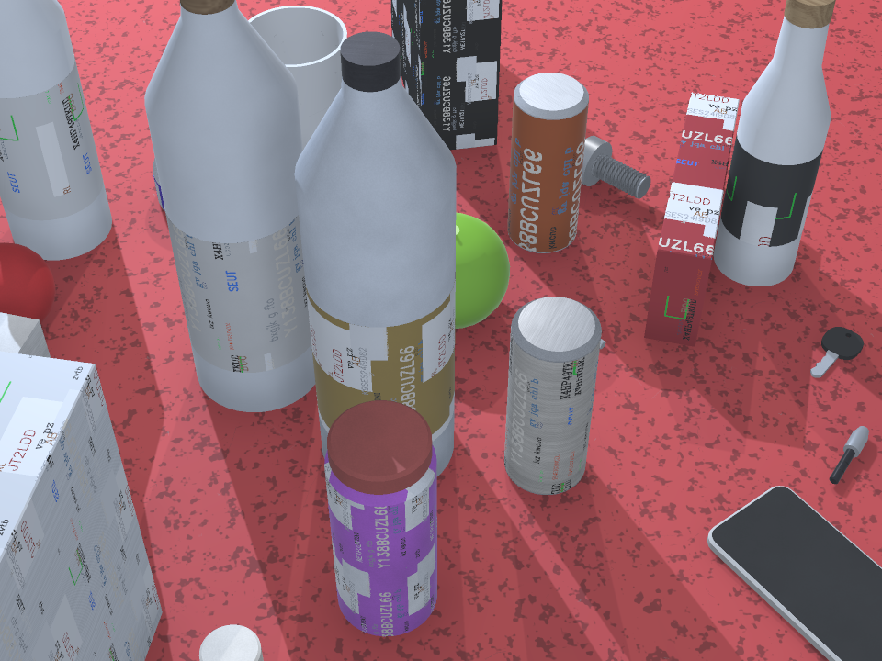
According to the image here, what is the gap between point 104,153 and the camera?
3.684 feet

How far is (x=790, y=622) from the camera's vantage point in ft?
2.657

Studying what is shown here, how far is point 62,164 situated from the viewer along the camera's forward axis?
0.977 meters

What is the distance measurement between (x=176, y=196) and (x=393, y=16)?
0.455m

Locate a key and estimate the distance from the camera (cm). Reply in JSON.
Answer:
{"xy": [837, 348], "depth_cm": 96.4}

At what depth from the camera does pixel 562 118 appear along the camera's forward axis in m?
0.943

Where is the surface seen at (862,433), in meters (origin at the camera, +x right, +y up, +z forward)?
(0.278, -0.068, 0.901)

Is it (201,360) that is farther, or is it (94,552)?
(201,360)

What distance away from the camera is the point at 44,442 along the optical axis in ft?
2.050

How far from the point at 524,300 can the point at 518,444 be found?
179 mm

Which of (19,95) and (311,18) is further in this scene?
(311,18)

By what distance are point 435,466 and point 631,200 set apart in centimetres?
42.4

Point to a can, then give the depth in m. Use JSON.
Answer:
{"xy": [547, 162], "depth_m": 0.970}

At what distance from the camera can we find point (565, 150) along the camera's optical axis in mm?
964

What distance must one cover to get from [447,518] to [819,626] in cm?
23.4

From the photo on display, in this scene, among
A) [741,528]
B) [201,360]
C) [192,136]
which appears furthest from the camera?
[201,360]

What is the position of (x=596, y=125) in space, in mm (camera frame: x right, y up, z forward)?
(131, 173, 1149)

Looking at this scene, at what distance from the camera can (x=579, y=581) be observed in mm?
834

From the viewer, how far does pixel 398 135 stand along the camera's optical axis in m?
0.702
